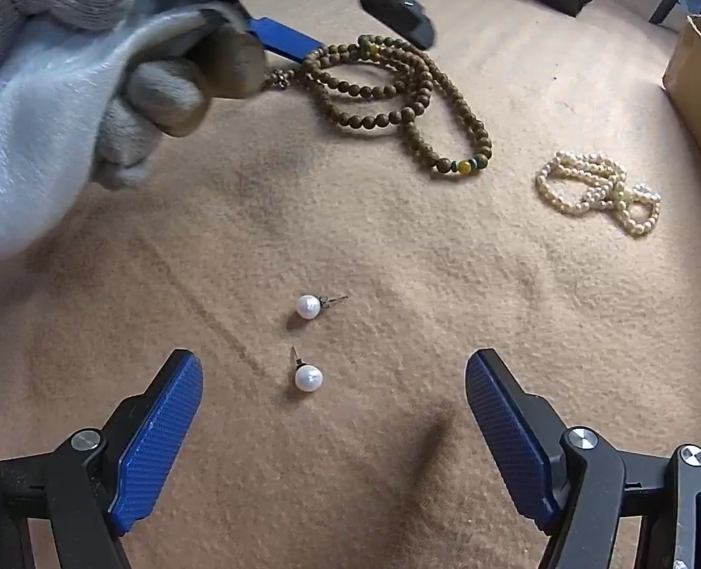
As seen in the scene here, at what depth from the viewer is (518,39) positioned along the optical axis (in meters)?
0.245

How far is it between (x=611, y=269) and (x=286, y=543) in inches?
6.10

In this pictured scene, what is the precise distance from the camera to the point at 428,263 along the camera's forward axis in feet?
0.509

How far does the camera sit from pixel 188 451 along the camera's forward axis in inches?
4.90

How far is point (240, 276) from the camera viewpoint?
158 millimetres

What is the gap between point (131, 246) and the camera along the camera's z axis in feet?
0.555

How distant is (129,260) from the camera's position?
0.166 m

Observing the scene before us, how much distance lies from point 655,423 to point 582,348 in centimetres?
4.2

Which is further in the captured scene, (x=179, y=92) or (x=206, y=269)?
(x=206, y=269)

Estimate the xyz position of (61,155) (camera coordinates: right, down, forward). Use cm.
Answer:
(-8.7, -3.7, 10.0)

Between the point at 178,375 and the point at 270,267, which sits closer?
the point at 178,375

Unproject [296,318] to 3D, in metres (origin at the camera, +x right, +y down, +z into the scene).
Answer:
(-0.019, 0.012, 0.148)

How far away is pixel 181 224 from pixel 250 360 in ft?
0.243

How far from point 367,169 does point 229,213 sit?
64 millimetres

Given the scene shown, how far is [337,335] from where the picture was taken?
143 mm

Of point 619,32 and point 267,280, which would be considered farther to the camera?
point 619,32

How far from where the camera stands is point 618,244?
0.153 m
